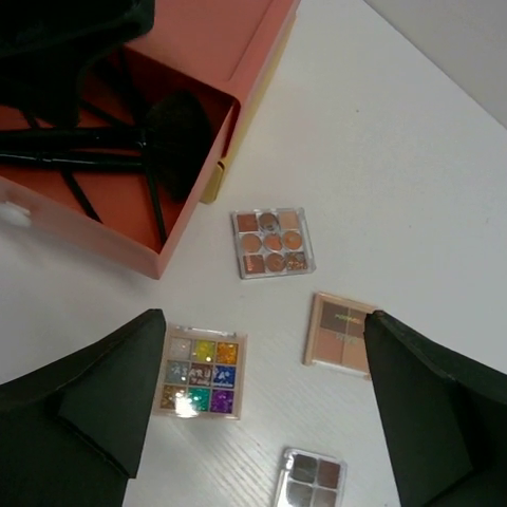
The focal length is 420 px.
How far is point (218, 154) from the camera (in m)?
0.283
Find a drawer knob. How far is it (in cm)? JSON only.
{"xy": [8, 211], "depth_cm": 23.8}
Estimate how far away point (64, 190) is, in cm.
28.7
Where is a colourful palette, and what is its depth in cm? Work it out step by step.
Pixel: (204, 361)
Edge pixels: (195, 417), (206, 330)
Apparent span = sqrt((206 - 195)^2 + (417 - 330)^2) = 88 px
Physical span: about 6.9 cm
Depth = focal length * physical span / apparent span = 420 * 6.9 / 88 = 32.9 cm
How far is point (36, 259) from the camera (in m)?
0.338
